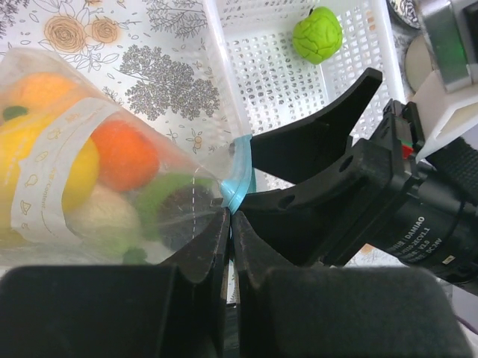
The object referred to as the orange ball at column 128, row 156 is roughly seven centimetres long.
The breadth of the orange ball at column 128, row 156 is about five centimetres.
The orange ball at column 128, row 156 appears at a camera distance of twenty-seven centimetres.
